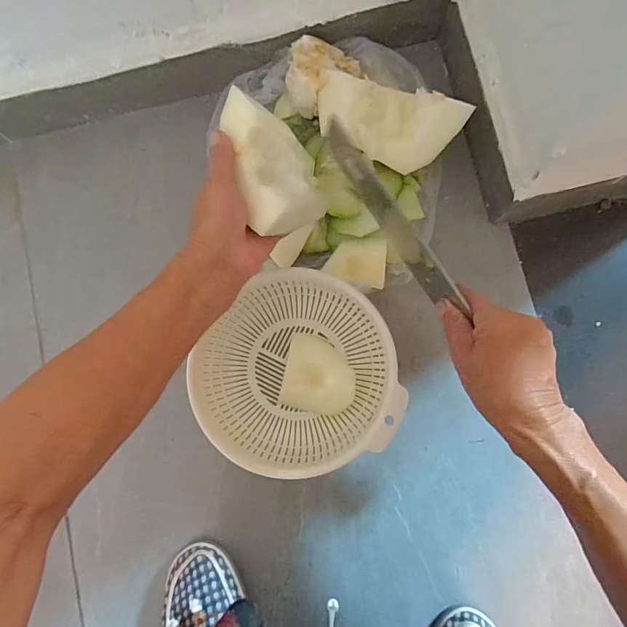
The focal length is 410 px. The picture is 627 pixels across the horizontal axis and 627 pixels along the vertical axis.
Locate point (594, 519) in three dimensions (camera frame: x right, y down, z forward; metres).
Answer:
(0.188, 0.138, 0.274)

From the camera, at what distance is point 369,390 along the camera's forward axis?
47.5 cm

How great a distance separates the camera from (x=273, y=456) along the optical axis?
17.34 inches

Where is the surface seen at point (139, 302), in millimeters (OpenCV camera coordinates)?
(-129, -8, 304)

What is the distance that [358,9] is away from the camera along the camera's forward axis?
476 mm

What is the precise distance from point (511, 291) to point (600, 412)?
179mm

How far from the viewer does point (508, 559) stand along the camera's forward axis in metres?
0.464

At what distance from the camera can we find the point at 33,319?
20.29 inches

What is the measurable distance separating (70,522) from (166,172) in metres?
0.443

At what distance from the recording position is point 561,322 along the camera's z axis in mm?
508

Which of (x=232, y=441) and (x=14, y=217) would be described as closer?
(x=232, y=441)

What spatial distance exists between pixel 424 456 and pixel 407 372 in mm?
99

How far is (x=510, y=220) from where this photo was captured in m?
0.504

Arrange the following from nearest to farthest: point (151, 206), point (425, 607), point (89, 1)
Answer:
point (89, 1) < point (425, 607) < point (151, 206)

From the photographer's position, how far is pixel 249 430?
1.549 ft

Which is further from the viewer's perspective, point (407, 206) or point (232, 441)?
point (407, 206)

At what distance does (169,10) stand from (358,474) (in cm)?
55.4

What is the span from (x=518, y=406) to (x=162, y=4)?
51.8 centimetres

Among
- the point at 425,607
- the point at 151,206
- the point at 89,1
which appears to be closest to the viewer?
the point at 89,1

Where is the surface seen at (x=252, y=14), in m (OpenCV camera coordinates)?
(-0.068, -0.336, 0.460)

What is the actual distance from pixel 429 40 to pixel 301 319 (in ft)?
1.366

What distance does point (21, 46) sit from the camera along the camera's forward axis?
1.416 ft
